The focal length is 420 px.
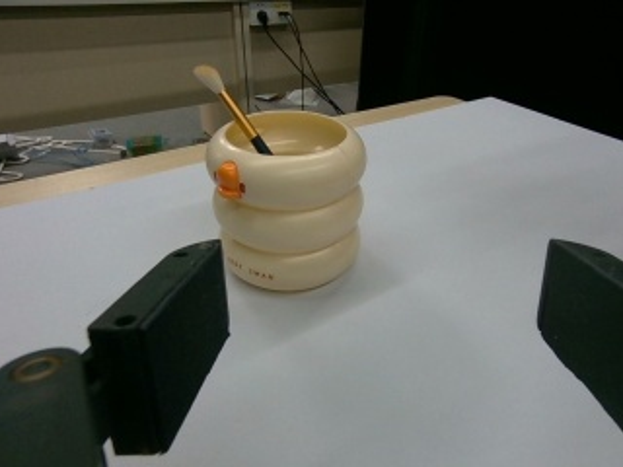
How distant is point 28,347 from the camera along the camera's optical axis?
263 mm

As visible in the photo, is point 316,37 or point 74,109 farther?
point 316,37

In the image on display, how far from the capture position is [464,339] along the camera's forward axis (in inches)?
10.18

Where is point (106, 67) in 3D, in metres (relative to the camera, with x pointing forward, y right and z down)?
(1.512, -0.699, -0.571)

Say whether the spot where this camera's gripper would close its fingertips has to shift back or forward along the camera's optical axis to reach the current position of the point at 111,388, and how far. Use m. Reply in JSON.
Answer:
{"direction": "back", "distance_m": 0.045}

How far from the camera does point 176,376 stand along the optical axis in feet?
0.24

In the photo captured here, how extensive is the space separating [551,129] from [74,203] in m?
0.58

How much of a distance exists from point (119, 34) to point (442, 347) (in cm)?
159.7

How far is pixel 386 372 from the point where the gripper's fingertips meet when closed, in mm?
150

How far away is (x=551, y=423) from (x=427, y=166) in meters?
0.30

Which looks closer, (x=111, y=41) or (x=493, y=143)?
(x=493, y=143)

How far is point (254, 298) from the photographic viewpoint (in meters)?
0.29

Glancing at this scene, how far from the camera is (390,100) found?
5.187 feet

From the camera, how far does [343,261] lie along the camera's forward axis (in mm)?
295

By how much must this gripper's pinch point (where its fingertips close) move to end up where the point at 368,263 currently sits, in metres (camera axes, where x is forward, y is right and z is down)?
(0.210, 0.024, 0.016)

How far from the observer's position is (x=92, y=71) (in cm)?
150.3

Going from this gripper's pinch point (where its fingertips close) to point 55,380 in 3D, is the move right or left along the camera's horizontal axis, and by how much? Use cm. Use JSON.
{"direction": "left", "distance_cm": 5.4}

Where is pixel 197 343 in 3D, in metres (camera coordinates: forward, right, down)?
(0.083, -0.022, 0.021)

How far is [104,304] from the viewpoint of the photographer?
0.29 meters

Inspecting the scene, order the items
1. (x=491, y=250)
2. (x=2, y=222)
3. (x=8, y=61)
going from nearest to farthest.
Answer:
(x=491, y=250) < (x=2, y=222) < (x=8, y=61)

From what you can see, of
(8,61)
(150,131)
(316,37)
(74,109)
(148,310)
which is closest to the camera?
(148,310)

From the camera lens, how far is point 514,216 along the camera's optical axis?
374 millimetres

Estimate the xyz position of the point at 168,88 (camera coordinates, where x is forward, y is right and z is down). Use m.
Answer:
(1.639, -0.532, -0.545)

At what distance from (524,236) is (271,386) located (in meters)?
0.25

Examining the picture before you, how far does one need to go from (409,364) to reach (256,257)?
0.384 feet

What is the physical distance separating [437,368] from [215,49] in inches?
64.85

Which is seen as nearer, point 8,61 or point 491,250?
point 491,250
